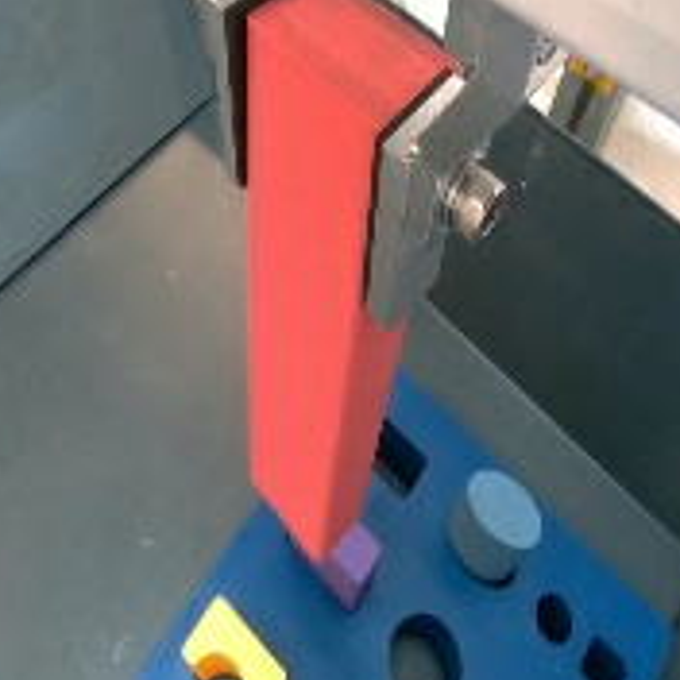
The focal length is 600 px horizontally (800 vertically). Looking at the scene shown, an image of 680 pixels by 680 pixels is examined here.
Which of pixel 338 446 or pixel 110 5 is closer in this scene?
pixel 338 446

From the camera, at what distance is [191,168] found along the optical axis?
55.3 centimetres

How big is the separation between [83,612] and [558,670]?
0.304m

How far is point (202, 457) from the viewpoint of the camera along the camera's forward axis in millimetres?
447

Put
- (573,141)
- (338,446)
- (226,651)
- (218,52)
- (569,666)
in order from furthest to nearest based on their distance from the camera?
(573,141) → (569,666) → (226,651) → (338,446) → (218,52)

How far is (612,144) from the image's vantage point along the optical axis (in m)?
0.470

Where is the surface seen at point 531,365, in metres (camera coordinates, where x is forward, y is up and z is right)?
(0.473, -0.014, 0.146)

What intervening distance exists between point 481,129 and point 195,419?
1.253 feet

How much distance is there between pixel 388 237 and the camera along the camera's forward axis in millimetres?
121

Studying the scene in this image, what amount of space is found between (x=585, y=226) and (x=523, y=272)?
5.3 cm

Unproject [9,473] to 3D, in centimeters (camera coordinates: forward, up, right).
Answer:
(43.1, -7.5, -24.6)

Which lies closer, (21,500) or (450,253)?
(21,500)

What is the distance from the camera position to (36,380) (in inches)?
18.12

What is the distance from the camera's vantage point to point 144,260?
1.676 ft

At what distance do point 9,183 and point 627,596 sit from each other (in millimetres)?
514

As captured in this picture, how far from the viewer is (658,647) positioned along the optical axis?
1.215 feet

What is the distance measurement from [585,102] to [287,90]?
37.1cm

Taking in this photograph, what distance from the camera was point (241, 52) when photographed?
13.2cm

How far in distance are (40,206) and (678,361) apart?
0.496 m

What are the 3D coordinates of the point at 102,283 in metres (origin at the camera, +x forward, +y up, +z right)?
(0.498, 0.036, -0.202)

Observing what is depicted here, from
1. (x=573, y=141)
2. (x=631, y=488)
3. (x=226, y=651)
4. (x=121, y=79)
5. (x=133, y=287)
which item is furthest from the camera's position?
(x=121, y=79)

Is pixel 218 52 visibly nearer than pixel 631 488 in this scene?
Yes

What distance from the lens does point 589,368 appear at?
0.444 meters
